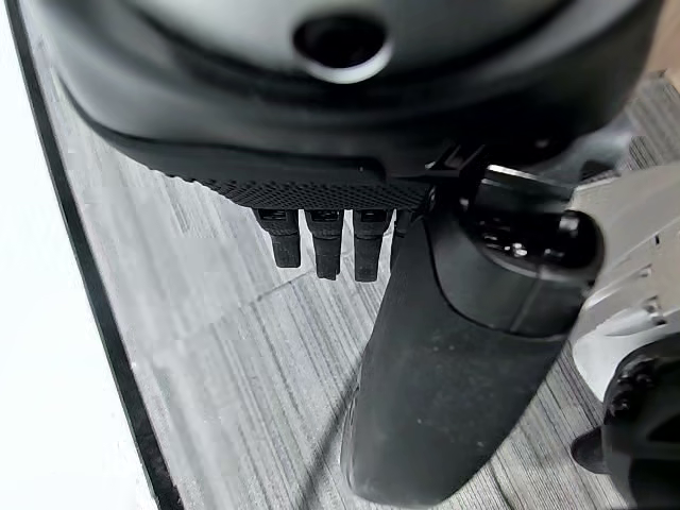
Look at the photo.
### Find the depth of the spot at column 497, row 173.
55 mm

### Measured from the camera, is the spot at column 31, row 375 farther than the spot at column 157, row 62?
yes

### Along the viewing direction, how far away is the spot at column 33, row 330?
625 mm

